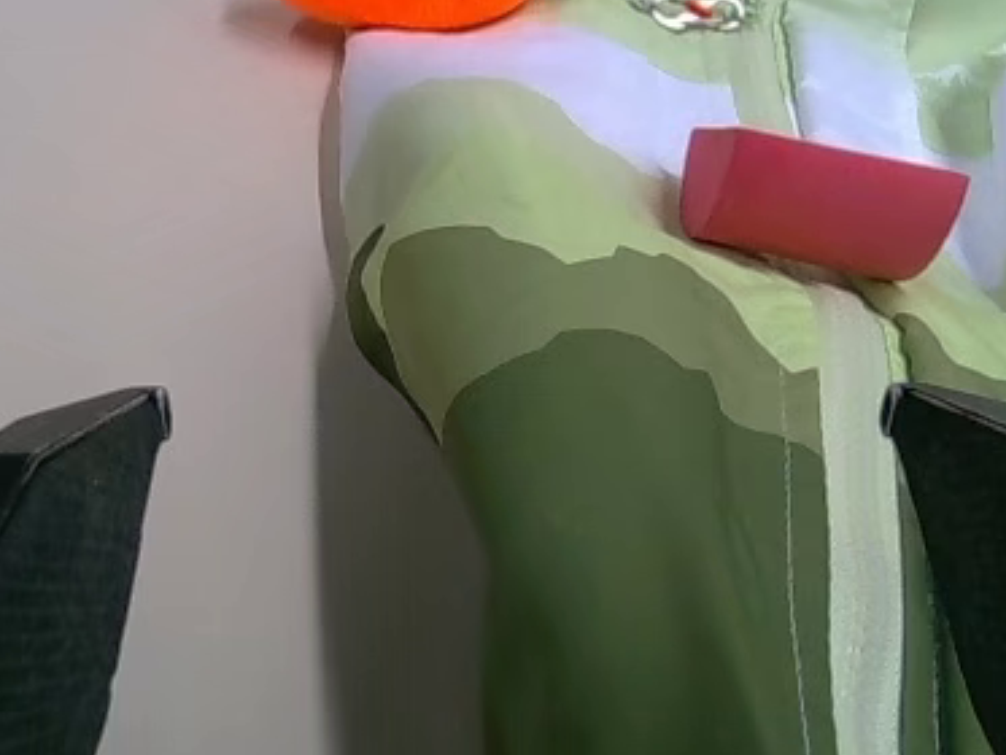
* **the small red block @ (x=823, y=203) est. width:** 2 cm
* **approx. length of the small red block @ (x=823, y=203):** 5 cm
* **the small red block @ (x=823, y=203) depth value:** 20 cm
